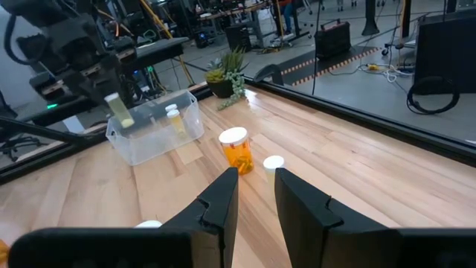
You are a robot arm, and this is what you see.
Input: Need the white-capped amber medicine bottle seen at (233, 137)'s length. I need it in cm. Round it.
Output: I'd put the white-capped amber medicine bottle seen at (233, 137) at 8 centimeters.
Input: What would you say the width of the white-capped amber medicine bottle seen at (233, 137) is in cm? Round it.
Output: Just about 4 centimeters.
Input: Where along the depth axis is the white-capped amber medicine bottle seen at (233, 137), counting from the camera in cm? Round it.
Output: The camera is 37 centimeters from the white-capped amber medicine bottle seen at (233, 137).
